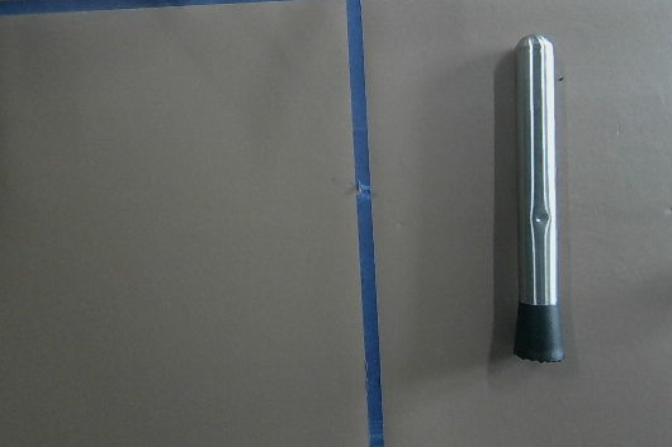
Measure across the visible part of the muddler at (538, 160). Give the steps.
Real span ≈ 20.7 cm
Opposite edges: (538, 36), (538, 361)
Span in the image = 361 - 36 = 325 px
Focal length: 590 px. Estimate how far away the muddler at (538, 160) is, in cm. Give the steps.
Depth = focal length * real span / span in the image = 590 * 20.7 / 325 = 37.6 cm
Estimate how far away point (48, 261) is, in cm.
39.0
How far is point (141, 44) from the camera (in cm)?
39.1
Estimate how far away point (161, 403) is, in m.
0.391
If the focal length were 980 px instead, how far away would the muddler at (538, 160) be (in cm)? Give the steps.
Depth = focal length * real span / span in the image = 980 * 20.7 / 325 = 62.4 cm
